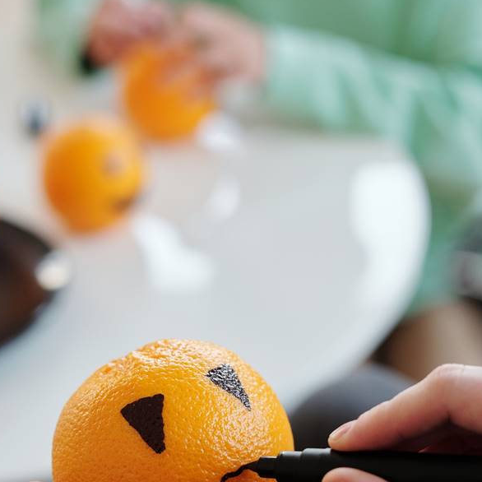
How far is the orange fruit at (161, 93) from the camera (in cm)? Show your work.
Edge pixels: (167, 44), (167, 143)
Physical span ≈ 9.9 cm
Span in pixels = 143 − 44 = 99 px
Focal length ≈ 840 px
Distance = focal length × physical span ÷ span in pixels = 840 × 9.9 ÷ 99 = 84.0 cm
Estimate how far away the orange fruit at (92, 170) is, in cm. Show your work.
Edge pixels: (92, 119), (92, 233)
Physical span ≈ 9.2 cm
Span in pixels = 233 − 119 = 114 px
Distance = focal length × physical span ÷ span in pixels = 840 × 9.2 ÷ 114 = 67.8 cm
